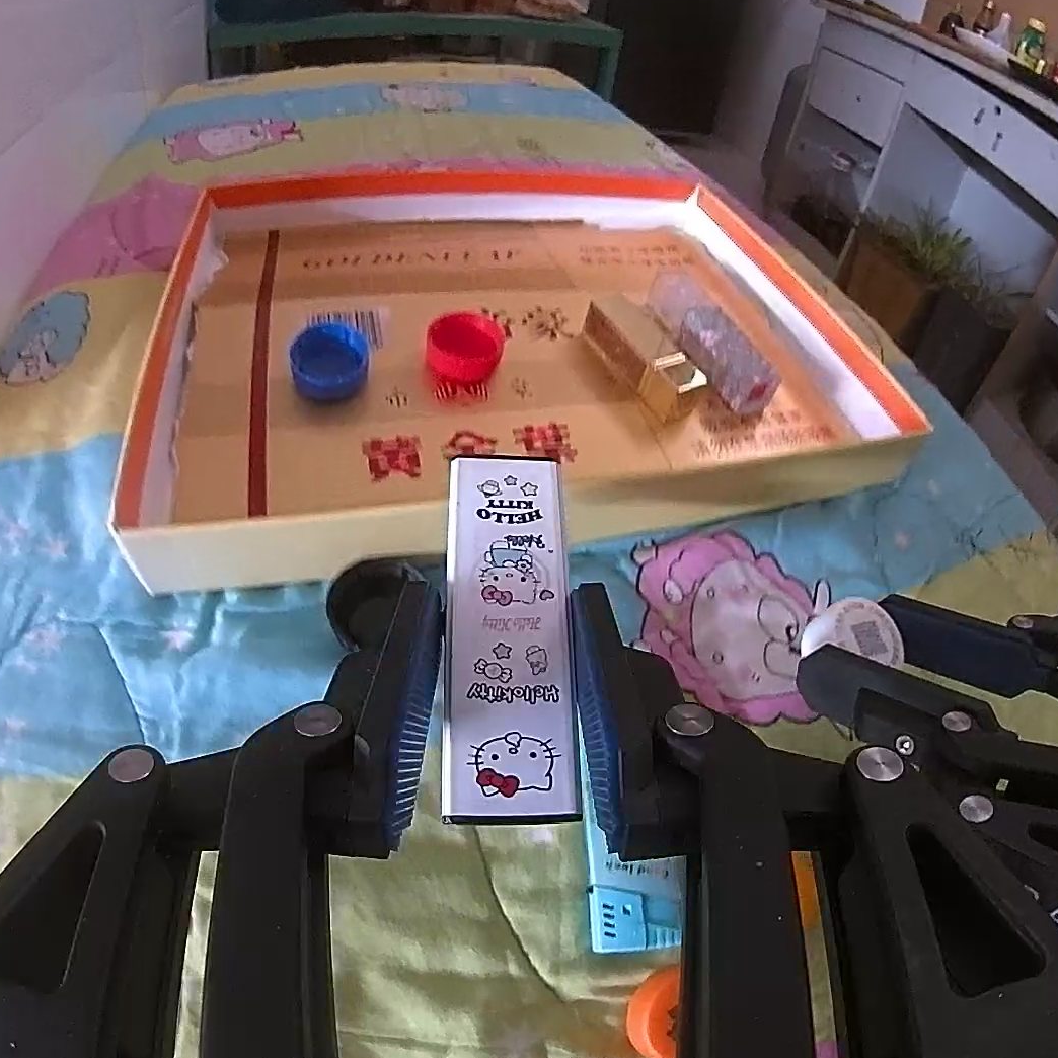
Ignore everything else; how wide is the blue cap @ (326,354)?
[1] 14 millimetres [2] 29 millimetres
2
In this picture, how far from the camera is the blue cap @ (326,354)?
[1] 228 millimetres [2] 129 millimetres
1
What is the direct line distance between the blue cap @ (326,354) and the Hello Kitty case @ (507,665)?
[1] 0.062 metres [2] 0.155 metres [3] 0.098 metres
2
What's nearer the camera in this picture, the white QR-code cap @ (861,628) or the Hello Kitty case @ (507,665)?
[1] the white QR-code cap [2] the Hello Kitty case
2
